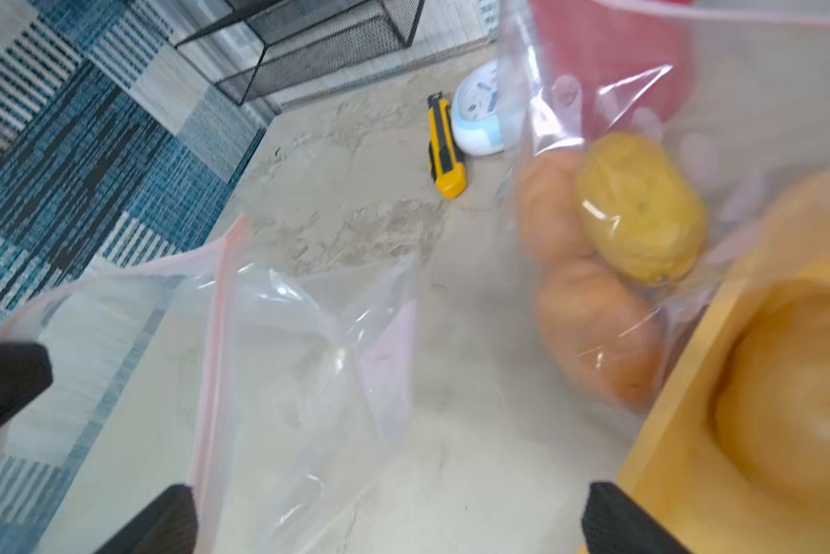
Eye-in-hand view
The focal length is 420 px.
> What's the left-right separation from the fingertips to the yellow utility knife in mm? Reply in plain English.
Best guess: 53 millimeters right.
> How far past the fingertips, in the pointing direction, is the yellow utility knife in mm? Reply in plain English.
Close to 381 millimeters.
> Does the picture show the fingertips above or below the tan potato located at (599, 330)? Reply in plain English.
The fingertips appear below the tan potato located at (599, 330) in the picture.
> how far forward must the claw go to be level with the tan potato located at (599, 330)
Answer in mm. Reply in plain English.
131 millimeters along the approach axis.
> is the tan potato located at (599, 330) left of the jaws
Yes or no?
No
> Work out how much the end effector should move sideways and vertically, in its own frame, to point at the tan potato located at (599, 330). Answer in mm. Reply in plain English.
Shift 112 millimeters right and 40 millimeters down.
